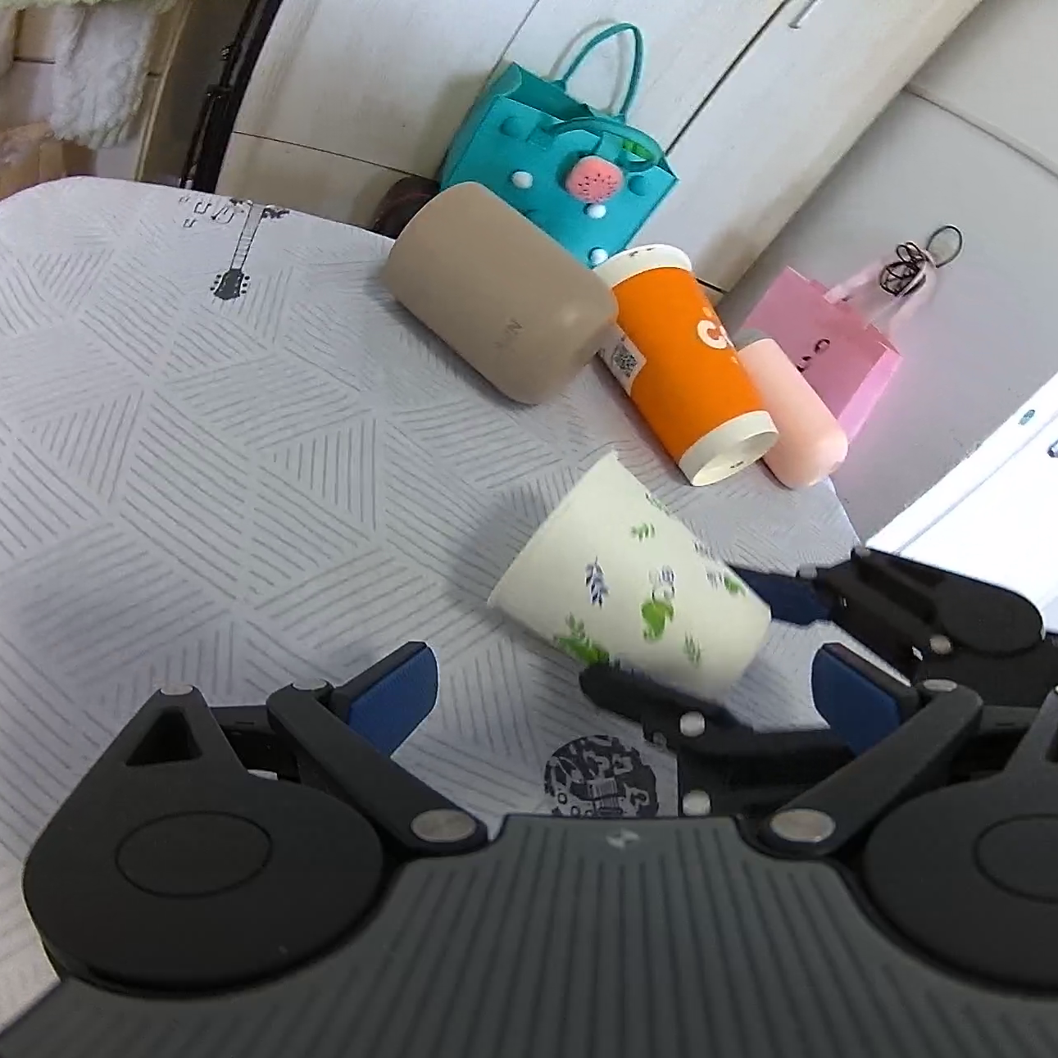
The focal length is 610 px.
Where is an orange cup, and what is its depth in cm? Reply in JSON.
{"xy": [677, 364], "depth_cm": 32.5}
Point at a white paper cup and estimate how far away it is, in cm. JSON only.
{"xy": [613, 578], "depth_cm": 18.4}
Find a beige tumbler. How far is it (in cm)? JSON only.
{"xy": [472, 268], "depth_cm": 25.4}
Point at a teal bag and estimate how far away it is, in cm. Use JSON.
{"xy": [522, 142], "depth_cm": 66.6}
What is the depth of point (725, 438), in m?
0.32
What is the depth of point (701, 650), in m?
0.19
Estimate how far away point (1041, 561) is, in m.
1.02
